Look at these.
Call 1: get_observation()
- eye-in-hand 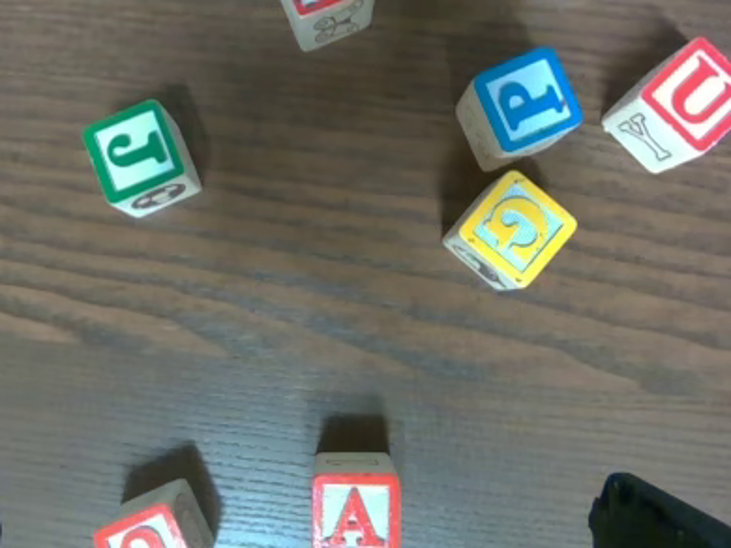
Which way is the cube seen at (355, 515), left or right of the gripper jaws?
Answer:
Right
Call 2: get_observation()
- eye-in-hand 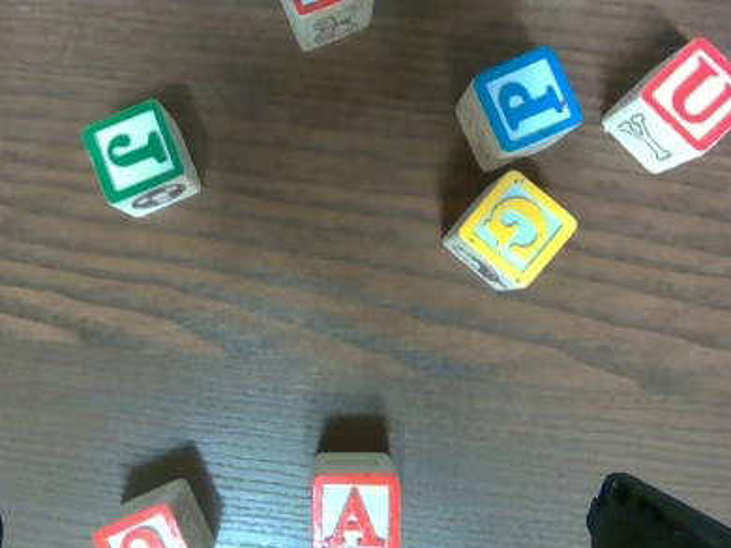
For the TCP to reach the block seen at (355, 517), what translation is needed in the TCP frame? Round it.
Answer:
Right 0.02 m, down 0.09 m, forward 0.08 m
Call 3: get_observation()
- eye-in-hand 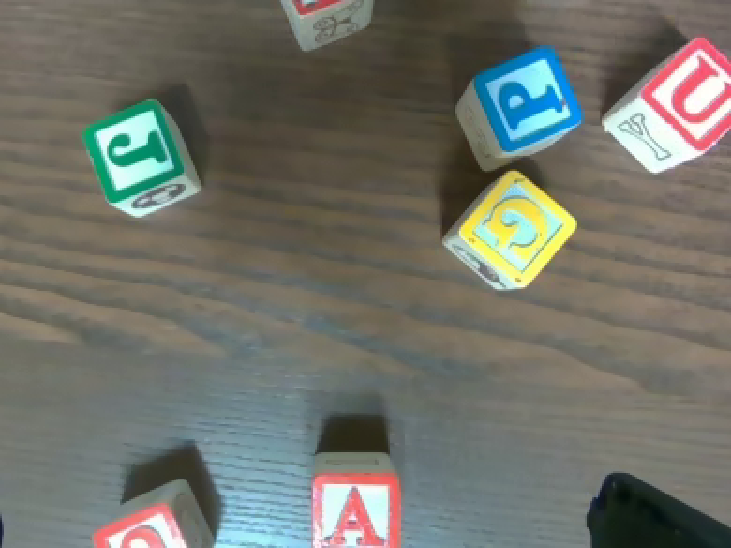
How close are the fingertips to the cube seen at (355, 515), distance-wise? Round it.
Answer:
0.12 m
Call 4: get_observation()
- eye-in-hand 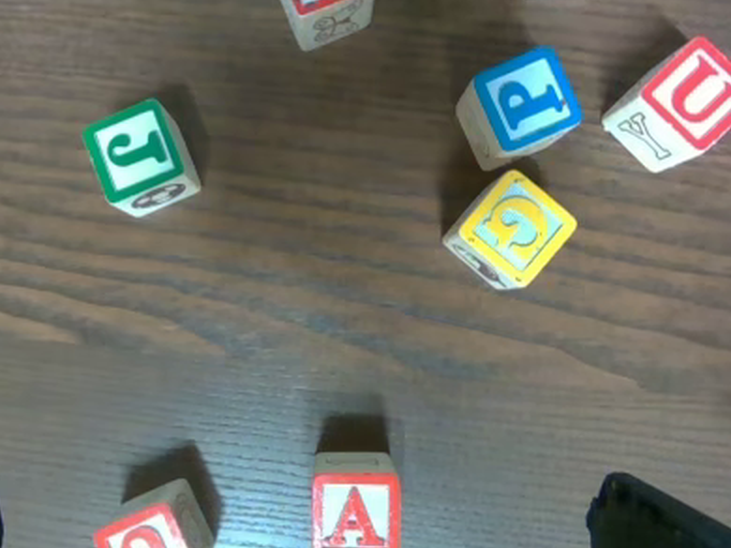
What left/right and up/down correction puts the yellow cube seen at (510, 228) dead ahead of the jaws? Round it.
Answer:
Right 0.08 m, up 0.00 m
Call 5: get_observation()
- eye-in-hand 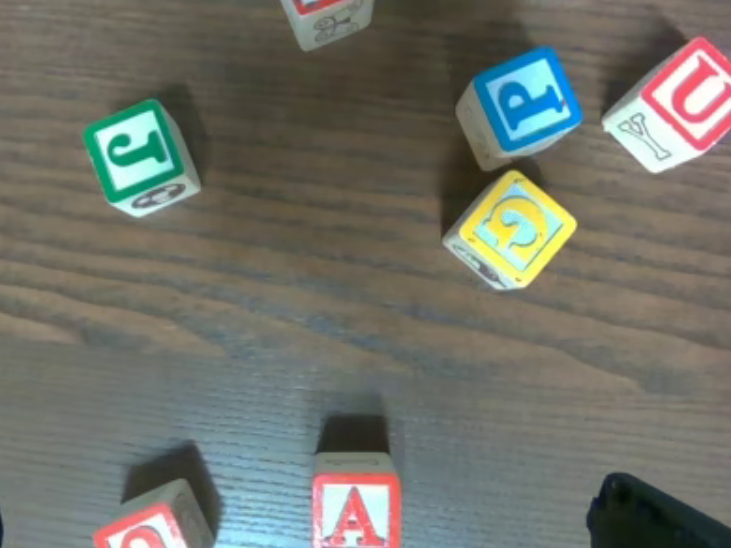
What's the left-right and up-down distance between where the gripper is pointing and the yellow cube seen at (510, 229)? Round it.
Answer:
Right 0.08 m, up 0.00 m
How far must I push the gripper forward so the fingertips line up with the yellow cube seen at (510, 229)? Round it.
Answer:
0.13 m
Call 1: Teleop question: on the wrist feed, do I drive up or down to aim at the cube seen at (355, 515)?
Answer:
Down
